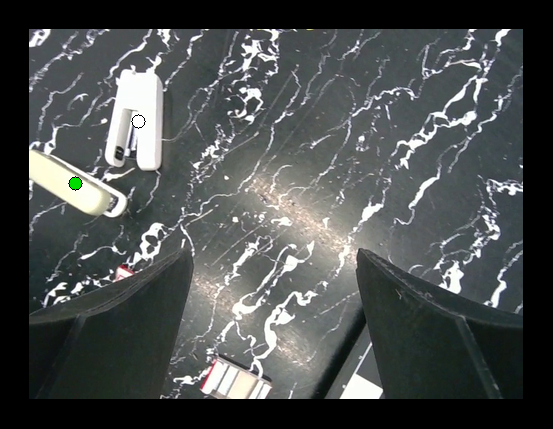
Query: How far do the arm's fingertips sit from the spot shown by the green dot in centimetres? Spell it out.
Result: twenty-five centimetres
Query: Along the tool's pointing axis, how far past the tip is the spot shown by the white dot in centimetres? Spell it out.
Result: twenty centimetres
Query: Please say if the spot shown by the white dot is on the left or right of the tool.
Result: left
